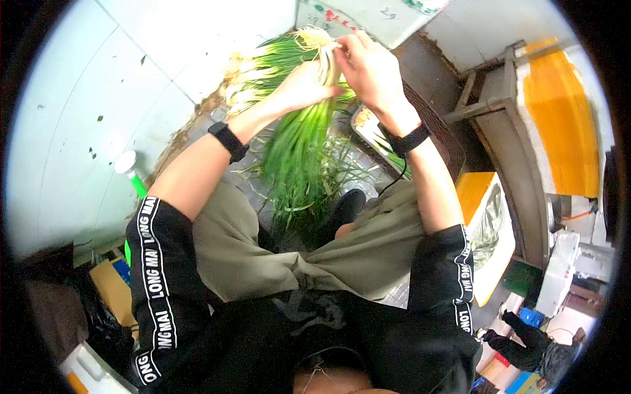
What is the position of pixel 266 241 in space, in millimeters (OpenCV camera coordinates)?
(-189, 184, 790)

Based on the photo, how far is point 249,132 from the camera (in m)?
0.250

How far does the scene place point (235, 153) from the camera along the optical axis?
0.813ft

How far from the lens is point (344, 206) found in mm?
808

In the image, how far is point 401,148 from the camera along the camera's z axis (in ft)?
0.875

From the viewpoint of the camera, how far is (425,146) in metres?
0.249

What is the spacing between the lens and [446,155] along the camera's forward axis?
87.8 cm

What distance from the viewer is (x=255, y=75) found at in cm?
66.0

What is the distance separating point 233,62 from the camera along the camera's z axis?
0.604m

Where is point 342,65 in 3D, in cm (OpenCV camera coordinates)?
(4.4, -19.4, 24.8)

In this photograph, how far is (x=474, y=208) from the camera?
0.697 meters

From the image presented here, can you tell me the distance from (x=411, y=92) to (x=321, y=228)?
759 millimetres

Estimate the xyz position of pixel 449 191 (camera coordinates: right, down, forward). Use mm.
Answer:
(207, -8, 254)

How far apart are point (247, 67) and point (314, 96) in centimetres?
55.2
